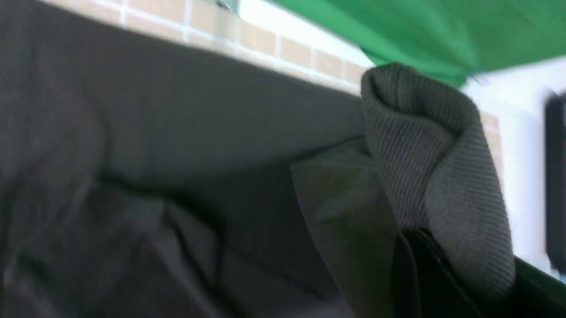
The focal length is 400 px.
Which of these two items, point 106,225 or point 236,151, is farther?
point 236,151

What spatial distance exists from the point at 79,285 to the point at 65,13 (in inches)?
6.63

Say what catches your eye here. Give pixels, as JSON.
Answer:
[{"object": "ribbed collar", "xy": [424, 146]}]

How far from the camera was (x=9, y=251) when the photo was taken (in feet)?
0.74

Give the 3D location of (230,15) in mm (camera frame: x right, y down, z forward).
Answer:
(-44, -123, 331)

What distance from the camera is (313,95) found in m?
0.39

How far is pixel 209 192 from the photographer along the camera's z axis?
12.24 inches

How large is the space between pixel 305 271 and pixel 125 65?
0.23m

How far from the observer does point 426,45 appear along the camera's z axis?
0.45 m

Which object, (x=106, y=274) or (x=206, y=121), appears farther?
(x=206, y=121)

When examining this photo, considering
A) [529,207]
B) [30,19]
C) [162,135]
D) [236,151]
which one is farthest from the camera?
[529,207]

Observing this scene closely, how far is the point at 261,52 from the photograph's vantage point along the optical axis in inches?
13.86

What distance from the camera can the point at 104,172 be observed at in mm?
260

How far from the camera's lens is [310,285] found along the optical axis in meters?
0.38

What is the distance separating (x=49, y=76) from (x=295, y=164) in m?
0.20

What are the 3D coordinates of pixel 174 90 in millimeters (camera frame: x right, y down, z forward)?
(-81, -54, 295)

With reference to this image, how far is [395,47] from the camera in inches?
17.57
